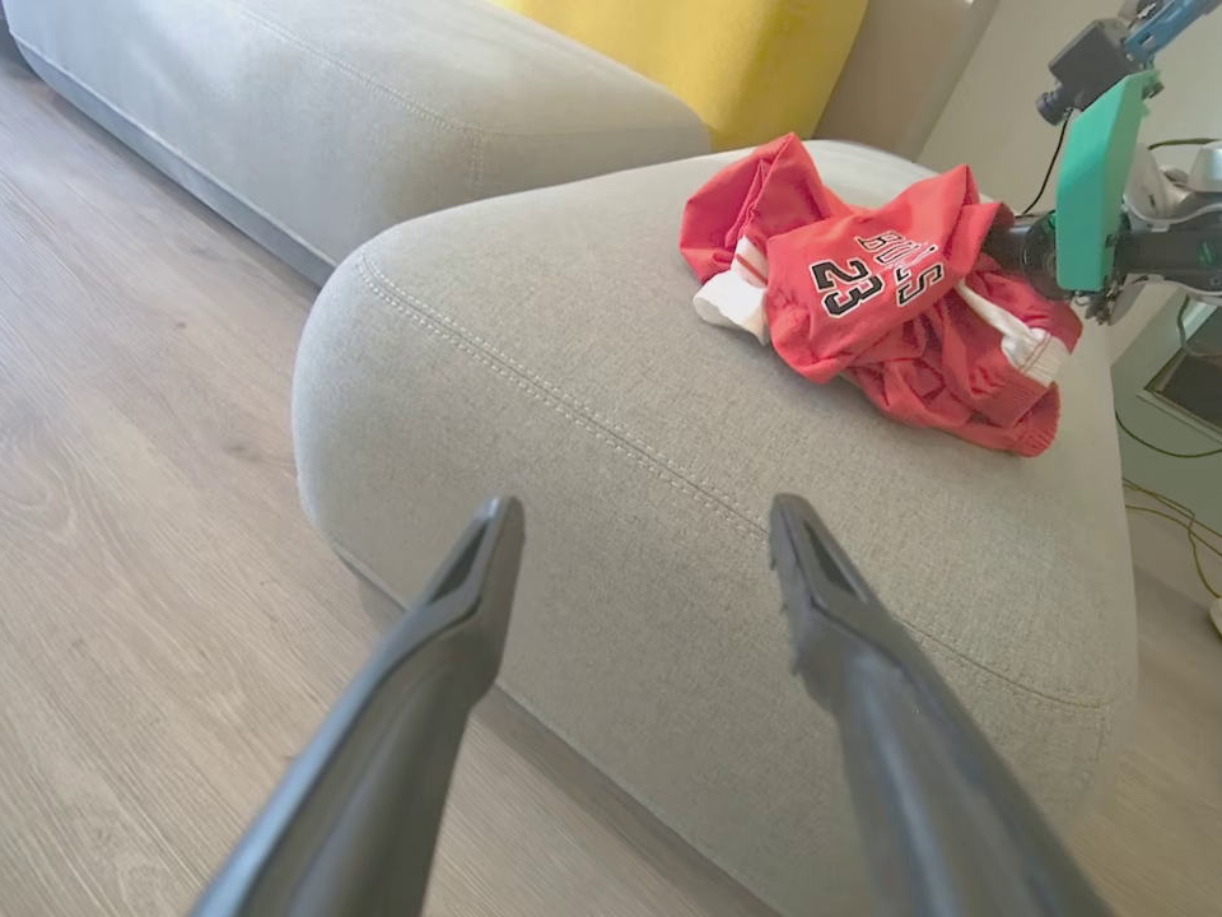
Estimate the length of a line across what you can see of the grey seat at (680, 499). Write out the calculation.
Actual span ≈ 51.1 cm
Endpoints: (308, 320), (1131, 716)
Apparent span = √((1131 − 308)² + (716 − 320)²) = 913 px
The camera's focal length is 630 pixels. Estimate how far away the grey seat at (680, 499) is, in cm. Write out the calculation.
Distance = focal length × actual span / apparent span = 630 × 51.1 / 913 = 35.3 cm
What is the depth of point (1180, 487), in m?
1.18
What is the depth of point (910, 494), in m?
0.32
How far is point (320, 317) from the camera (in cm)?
39.8
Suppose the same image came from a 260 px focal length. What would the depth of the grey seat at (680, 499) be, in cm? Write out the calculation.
Distance = focal length × actual span / apparent span = 260 × 51.1 / 913 = 14.6 cm
